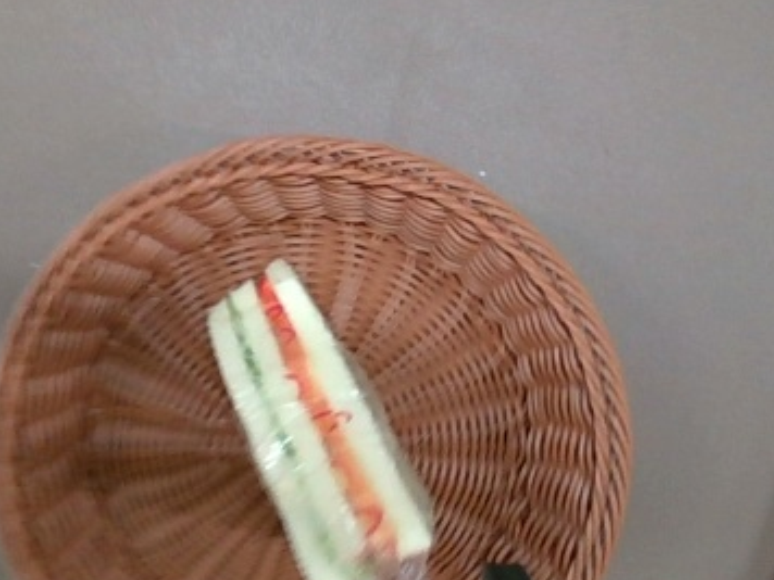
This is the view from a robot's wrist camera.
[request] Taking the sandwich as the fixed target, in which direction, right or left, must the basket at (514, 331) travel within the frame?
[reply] Left
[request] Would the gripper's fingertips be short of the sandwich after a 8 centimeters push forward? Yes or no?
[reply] Yes
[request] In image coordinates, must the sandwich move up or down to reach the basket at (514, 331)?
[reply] Up
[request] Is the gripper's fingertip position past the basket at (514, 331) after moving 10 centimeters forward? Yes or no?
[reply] No
